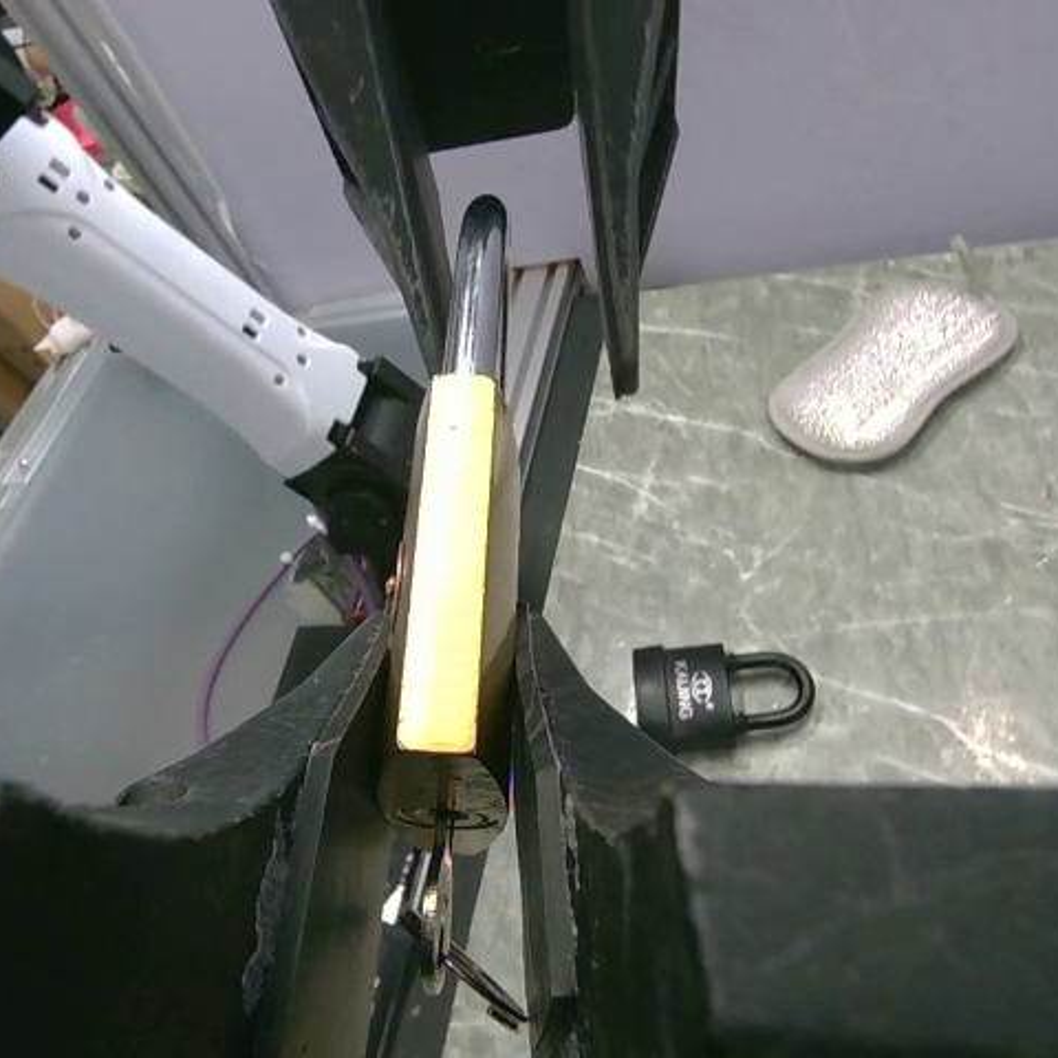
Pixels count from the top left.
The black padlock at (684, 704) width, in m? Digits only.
0.050
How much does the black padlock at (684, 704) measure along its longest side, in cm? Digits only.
8.8
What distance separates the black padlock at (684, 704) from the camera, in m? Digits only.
0.433
